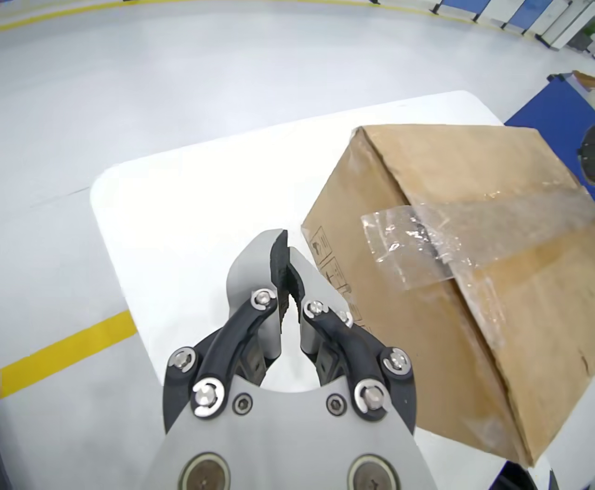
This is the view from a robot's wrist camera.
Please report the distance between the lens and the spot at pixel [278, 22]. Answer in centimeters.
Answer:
186.4 cm
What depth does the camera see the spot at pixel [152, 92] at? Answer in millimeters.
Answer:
1242 mm
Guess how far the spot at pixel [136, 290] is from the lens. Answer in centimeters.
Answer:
23.2 cm
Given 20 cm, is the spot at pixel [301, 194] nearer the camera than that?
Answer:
No
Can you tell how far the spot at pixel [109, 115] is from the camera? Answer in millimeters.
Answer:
1116 mm
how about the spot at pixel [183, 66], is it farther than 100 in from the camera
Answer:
No
